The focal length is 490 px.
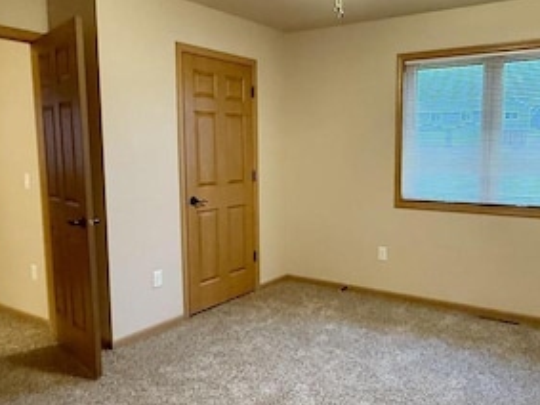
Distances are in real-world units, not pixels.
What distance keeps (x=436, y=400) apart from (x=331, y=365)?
692mm

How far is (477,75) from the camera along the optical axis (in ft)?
12.3

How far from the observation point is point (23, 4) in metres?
3.42

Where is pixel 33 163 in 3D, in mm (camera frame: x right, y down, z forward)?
(-1721, -283, 3829)

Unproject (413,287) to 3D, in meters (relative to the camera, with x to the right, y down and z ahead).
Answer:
(1.28, 0.75, 4.21)

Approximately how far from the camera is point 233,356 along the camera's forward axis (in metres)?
3.25

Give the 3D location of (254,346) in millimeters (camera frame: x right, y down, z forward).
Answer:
(-84, 997, 3391)

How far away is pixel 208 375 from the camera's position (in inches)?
118

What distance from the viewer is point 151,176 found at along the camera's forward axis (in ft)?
12.0

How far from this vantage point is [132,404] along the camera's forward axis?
8.89 ft

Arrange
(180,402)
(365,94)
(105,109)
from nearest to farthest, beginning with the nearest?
(180,402)
(105,109)
(365,94)

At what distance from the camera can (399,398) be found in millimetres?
2640

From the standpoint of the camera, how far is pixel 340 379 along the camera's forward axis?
2878 millimetres

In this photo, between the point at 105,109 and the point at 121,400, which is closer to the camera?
the point at 121,400

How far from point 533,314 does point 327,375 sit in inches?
71.6

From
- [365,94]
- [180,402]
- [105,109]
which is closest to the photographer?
[180,402]

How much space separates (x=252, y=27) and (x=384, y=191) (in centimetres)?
187

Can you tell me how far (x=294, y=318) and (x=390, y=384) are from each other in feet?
4.08

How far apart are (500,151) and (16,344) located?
383cm

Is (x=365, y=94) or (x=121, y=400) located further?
(x=365, y=94)

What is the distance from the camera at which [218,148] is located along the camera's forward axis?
13.7 feet

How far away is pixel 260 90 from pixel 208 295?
189 cm

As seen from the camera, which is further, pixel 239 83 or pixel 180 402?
pixel 239 83
